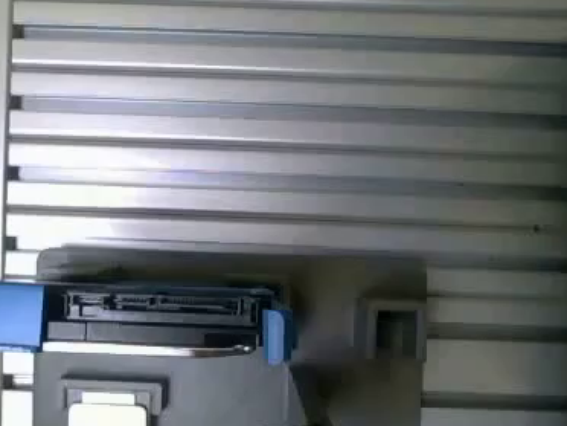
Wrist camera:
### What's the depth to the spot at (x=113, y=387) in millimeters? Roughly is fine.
317 mm

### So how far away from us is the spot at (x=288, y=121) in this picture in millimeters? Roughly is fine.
350 mm

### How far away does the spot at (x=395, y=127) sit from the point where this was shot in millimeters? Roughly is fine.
353 mm

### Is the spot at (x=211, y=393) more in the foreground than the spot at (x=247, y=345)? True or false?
false

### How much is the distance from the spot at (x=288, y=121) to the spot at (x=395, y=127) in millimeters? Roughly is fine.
61 mm

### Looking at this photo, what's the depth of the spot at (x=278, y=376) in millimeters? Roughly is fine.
332 mm

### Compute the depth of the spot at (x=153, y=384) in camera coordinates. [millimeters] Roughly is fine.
320 mm

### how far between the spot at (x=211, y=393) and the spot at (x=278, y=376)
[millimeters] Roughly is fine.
39 mm

